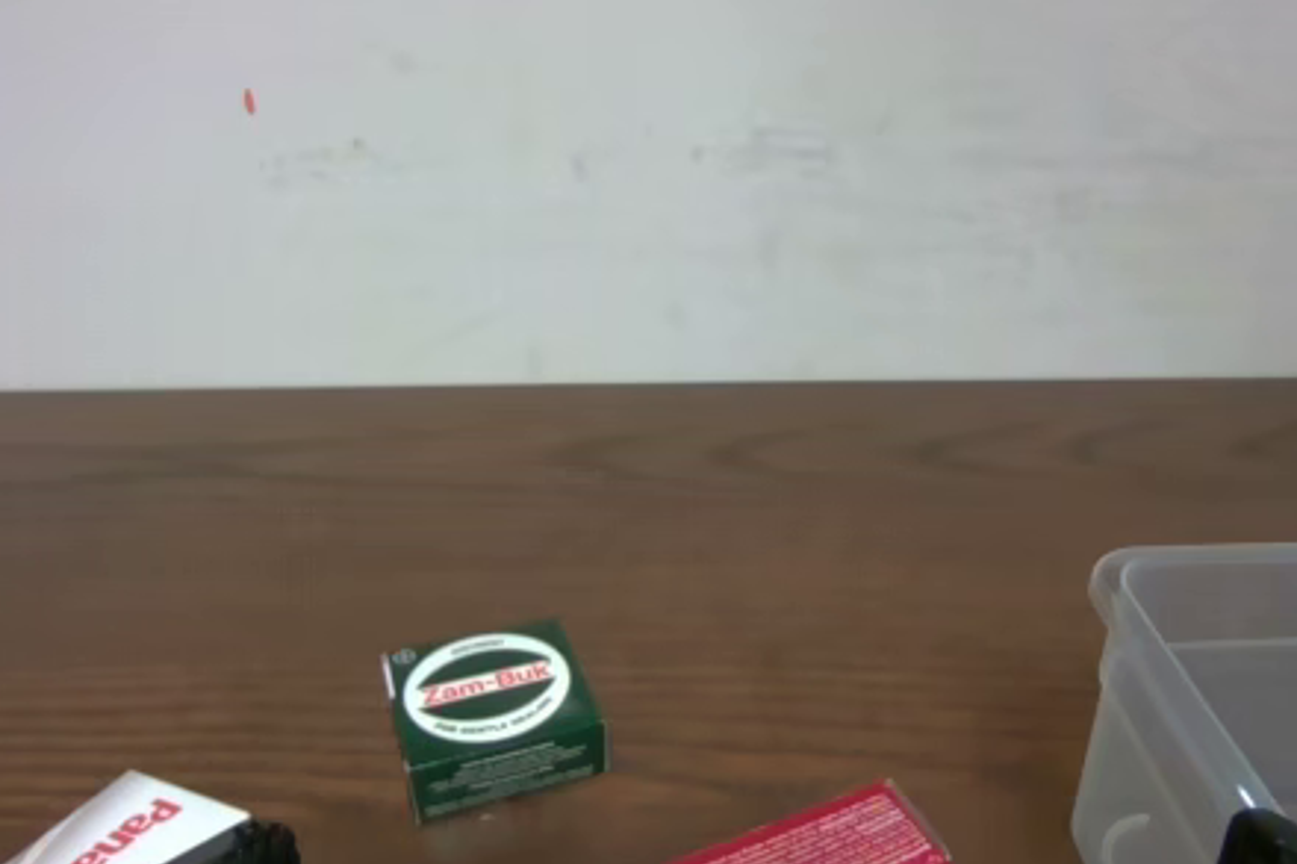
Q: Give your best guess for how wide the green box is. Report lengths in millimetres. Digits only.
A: 62
